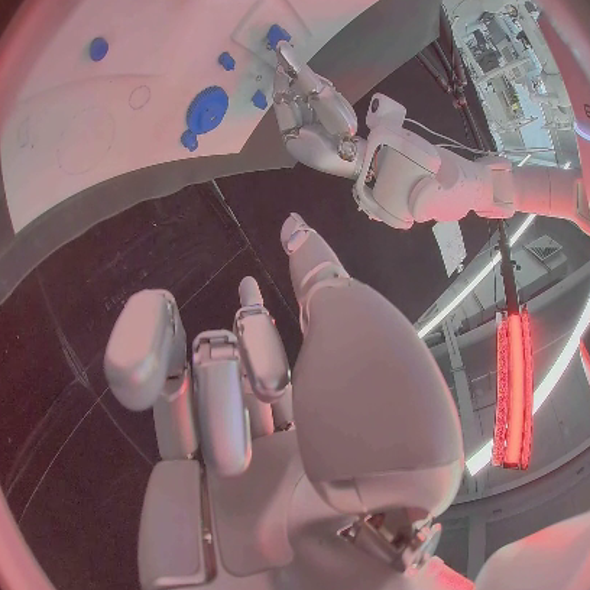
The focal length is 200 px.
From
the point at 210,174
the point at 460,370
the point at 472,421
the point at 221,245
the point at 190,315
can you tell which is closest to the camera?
the point at 210,174

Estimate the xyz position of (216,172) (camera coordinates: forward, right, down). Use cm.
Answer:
(39.4, -17.9, -22.2)

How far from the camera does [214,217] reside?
3.119 ft

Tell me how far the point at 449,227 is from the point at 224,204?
53.20 inches

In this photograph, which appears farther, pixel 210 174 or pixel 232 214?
pixel 232 214

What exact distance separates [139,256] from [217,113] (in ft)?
2.23

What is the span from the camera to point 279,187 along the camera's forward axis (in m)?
0.96

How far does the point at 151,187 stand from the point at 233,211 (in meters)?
0.78

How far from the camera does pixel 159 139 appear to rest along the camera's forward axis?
0.641ft

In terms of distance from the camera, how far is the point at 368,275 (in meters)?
1.06

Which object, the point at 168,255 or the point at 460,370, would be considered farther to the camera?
the point at 460,370

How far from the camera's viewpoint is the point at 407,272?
1.05 m

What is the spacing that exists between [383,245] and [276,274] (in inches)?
24.07

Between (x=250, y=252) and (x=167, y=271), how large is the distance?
0.45 metres

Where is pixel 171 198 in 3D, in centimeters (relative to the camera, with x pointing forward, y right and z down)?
(78.8, -58.6, -37.1)

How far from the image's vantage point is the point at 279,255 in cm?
103.7

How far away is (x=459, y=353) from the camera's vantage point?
196.5 centimetres

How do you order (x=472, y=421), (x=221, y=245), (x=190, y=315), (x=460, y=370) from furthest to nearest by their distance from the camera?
(x=460, y=370) > (x=472, y=421) > (x=221, y=245) > (x=190, y=315)

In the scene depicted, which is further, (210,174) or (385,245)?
(385,245)

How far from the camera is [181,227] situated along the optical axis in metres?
0.81

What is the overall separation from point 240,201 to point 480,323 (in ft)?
11.60

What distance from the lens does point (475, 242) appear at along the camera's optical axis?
98.8 cm

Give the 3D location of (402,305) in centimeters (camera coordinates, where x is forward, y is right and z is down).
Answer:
(109.3, 66.5, 4.7)
